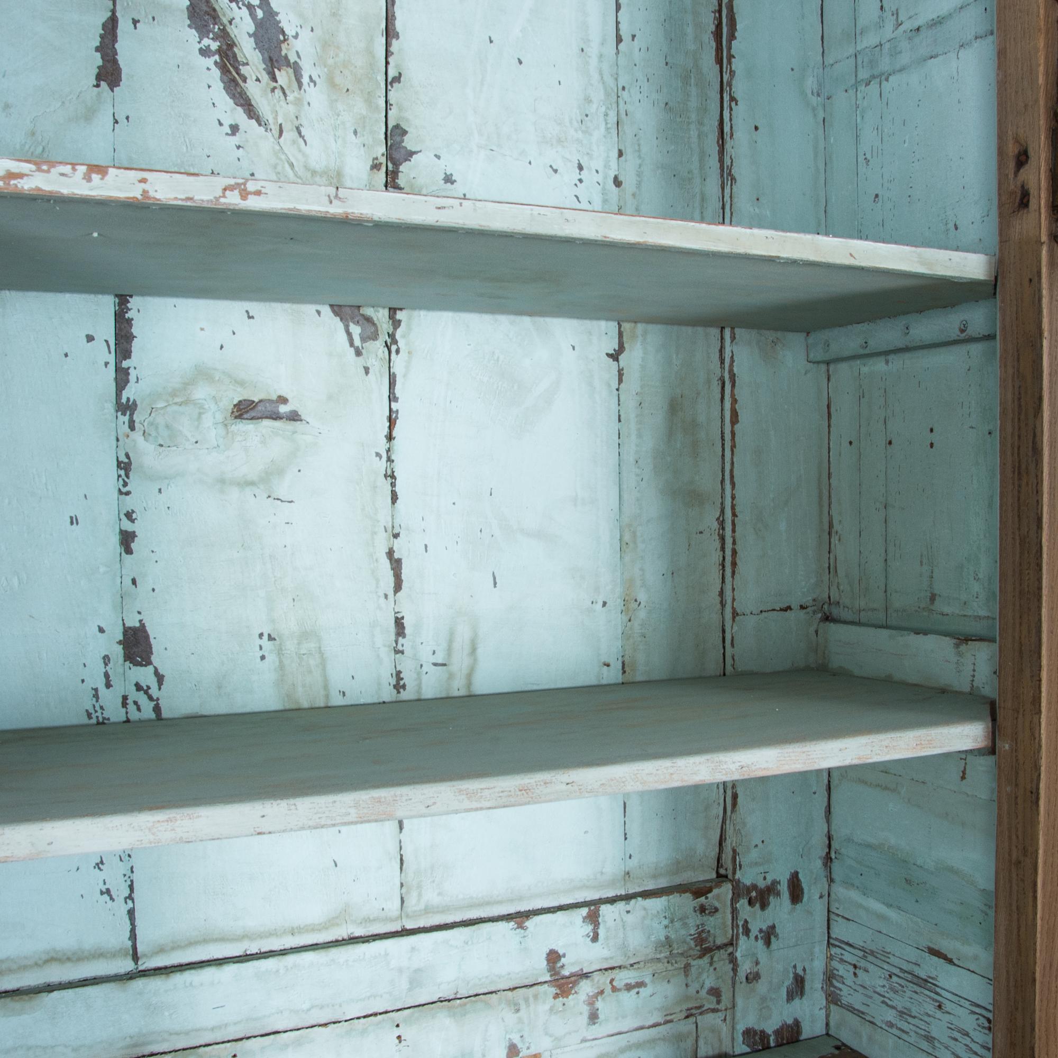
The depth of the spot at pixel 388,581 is 109.7 centimeters.
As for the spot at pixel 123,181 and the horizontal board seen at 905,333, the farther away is the horizontal board seen at 905,333.
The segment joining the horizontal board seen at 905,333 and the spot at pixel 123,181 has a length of 59.7 centimeters.
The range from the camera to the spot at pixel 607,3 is 116.4 centimeters.
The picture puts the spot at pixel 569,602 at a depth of 115.8 centimeters.
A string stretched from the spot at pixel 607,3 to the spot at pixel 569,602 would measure 45.6 centimeters.
